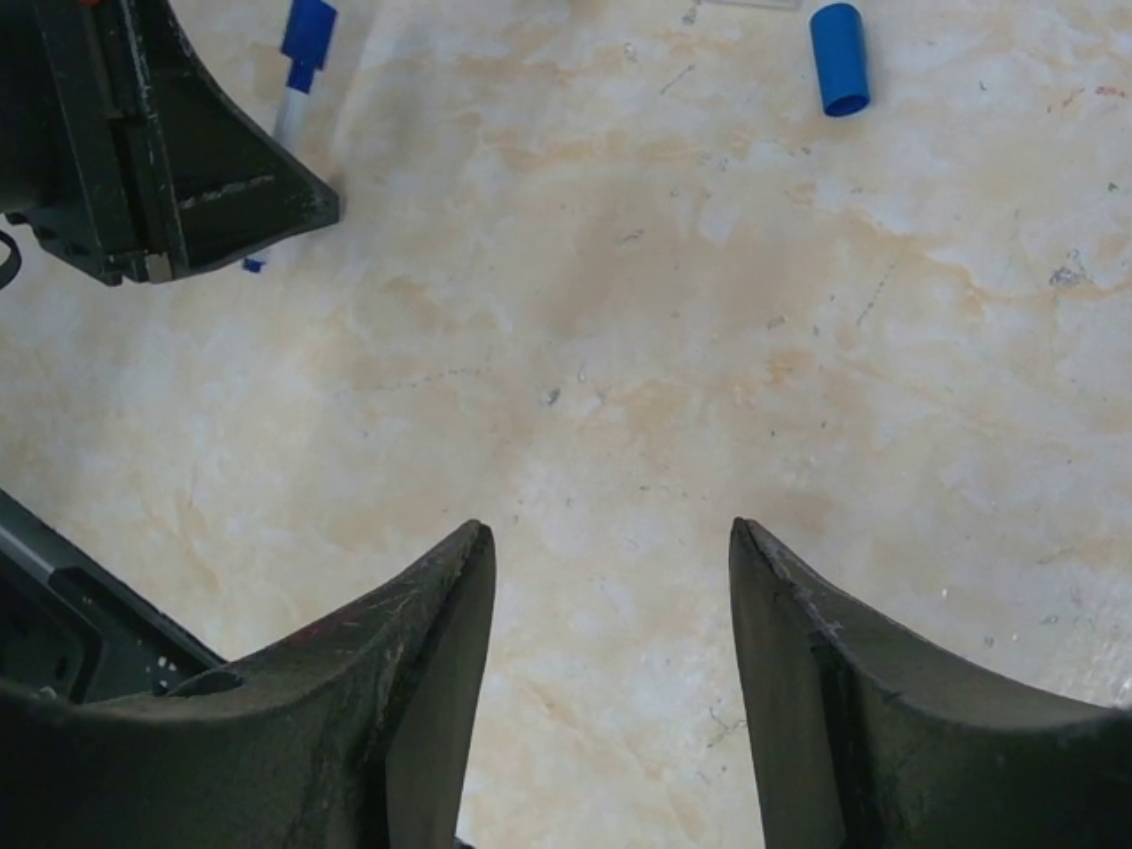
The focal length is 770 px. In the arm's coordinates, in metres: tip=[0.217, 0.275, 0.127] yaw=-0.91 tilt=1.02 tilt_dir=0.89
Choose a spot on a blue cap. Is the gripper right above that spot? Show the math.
Blue cap: pixel (848, 61)
Where the gripper would land: (734, 527)
Gap right in the image ≈ 0.042 m
Gap up in the image ≈ 0.145 m
Image right, in the arm's axes = (cos(yaw), sin(yaw)) = (cos(-0.91), sin(-0.91)) = (0.614, -0.790)
Image up, in the arm's axes = (-sin(yaw), cos(yaw)) = (0.790, 0.614)
Move = gap right × image right + gap up × image up = 0.042 × (0.614, -0.790) + 0.145 × (0.790, 0.614) = (0.140, 0.056) m
New position = tip + move = (0.217, 0.275) + (0.140, 0.056) = (0.357, 0.331) m
Length of the move = √(0.140² + 0.056²) = 0.151 m
Lined up (within 0.02 m)? 0.151 ≥ 0.02, so no
